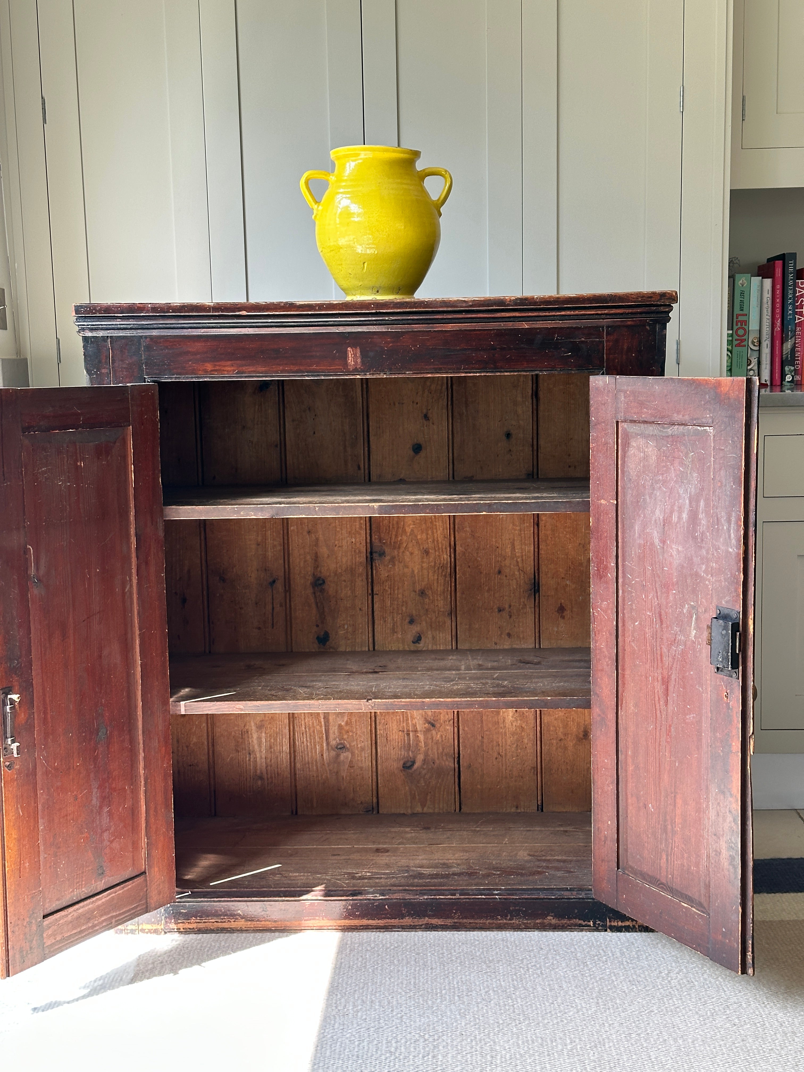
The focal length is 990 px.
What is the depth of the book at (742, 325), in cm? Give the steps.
Opposite edges: (742, 274), (738, 376)
Real size ≈ 25.9 cm
Size in pixels = √((742 - 738)² + (376 - 274)²) = 102 px
Distance = focal length × real size / size in pixels = 990 × 25.9 / 102 = 251.4 cm
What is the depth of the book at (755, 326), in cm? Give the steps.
Opposite edges: (756, 275), (752, 376)
Real size ≈ 25.5 cm
Size in pixels = √((756 - 752)² + (376 - 275)²) = 101 px
Distance = focal length × real size / size in pixels = 990 × 25.5 / 101 = 250.0 cm
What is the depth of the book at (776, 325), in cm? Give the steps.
Opposite edges: (772, 260), (772, 390)
Real size ≈ 33.0 cm
Size in pixels = 390 - 260 = 130 px
Distance = focal length × real size / size in pixels = 990 × 33.0 / 130 = 251.3 cm
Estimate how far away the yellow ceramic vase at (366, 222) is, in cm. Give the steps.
Opposite edges: (376, 145), (376, 299)
Real size ≈ 28.2 cm
Size in pixels = 299 - 145 = 154 px
Distance = focal length × real size / size in pixels = 990 × 28.2 / 154 = 181.3 cm
